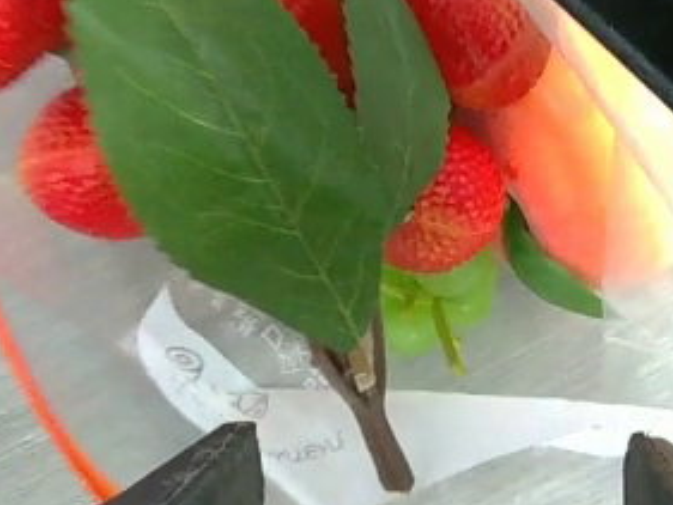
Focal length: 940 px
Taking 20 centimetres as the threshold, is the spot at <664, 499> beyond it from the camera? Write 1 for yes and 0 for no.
0
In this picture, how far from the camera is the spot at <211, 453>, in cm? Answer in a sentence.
The spot at <211, 453> appears at a camera distance of 12.9 centimetres.
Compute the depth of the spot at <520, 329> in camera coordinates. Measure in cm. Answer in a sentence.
The camera depth at the spot at <520, 329> is 31.5 centimetres.
